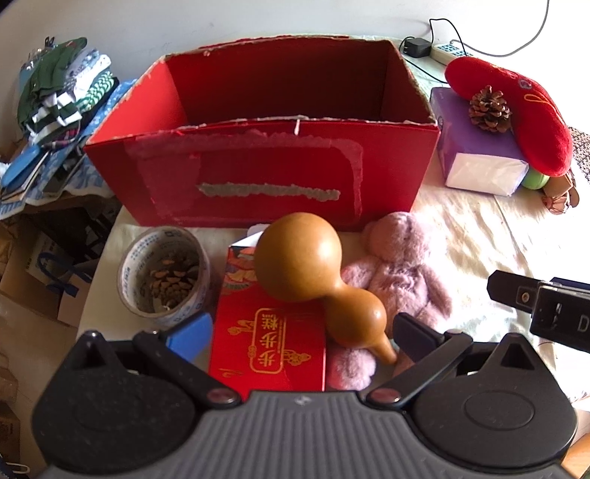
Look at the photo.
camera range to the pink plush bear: 192 millimeters
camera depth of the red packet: 178 millimeters
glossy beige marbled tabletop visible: no
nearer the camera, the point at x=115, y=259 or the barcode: not in frame
